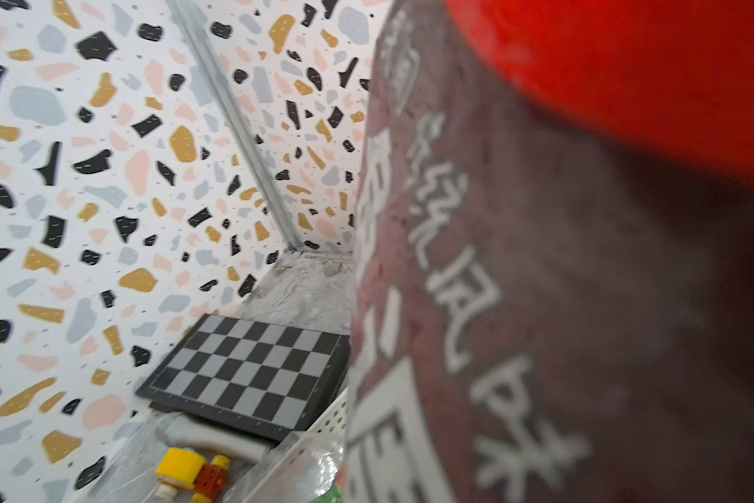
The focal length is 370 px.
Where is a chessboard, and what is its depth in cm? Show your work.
Location: (249, 375)
Endpoints: (233, 428), (252, 321)
Apparent size = sqrt((252 - 233)**2 + (428 - 321)**2) = 109 px
True size ~ 19.4 cm
Depth = focal length * true size / apparent size = 370 * 19.4 / 109 = 65.9 cm
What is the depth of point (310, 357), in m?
0.62
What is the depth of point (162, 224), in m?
0.68
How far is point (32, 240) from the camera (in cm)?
52.2
